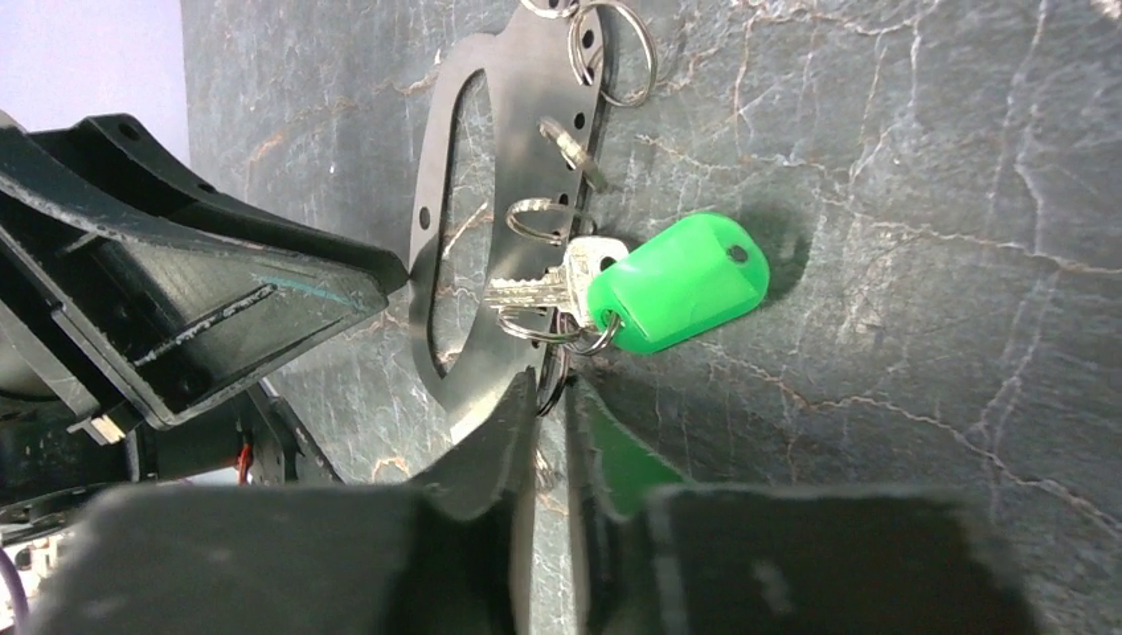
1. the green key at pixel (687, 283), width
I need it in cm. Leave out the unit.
2.1
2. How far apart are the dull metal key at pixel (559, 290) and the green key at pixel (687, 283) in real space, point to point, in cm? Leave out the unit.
4.6
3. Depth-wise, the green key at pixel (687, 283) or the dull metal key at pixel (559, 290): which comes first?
green key
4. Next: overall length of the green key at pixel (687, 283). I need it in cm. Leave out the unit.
3.2
